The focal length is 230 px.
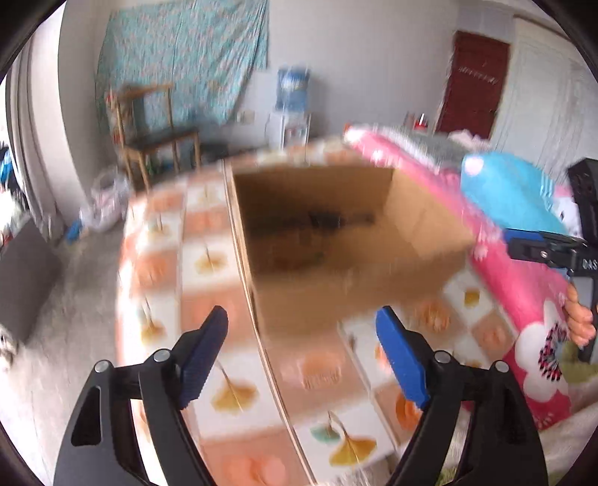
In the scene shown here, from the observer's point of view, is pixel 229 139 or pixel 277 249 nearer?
pixel 277 249

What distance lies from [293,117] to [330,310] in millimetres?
1708

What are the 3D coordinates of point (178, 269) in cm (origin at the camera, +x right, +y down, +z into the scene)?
(-18.4, 2.6, 31.4)

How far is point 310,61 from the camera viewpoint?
1.419m

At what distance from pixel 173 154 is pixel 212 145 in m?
0.284

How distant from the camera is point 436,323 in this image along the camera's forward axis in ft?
0.927

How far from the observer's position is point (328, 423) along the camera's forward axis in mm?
189

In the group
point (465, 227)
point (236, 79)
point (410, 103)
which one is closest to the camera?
point (465, 227)

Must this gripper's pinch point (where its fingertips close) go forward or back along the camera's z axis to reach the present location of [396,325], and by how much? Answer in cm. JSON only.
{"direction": "back", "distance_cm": 3.9}

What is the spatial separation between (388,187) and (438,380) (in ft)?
1.347

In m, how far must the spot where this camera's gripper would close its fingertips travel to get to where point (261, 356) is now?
0.145

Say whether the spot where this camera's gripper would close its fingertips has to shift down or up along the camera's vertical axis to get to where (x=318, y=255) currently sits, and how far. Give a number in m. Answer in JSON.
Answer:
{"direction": "up", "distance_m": 0.030}

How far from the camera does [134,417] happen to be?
0.518 feet

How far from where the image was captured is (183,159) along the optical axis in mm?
1446

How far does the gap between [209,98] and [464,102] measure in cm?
277.2

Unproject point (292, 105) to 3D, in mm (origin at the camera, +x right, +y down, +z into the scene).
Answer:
(-57, -1117, 1498)

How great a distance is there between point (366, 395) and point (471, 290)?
10.70 inches

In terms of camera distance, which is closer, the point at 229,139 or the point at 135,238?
the point at 135,238

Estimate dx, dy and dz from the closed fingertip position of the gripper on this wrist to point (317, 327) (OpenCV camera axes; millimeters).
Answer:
(22, 54, 131)

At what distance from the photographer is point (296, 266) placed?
0.336m

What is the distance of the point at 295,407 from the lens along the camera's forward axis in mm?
200

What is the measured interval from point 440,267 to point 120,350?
1.428ft

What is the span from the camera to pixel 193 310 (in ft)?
0.888

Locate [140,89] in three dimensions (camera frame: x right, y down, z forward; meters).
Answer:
(-0.958, -0.976, 0.866)

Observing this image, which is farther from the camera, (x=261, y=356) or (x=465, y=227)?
(x=465, y=227)

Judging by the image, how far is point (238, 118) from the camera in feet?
5.185

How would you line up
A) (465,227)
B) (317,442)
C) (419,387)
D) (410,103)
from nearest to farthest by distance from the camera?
1. (419,387)
2. (317,442)
3. (465,227)
4. (410,103)
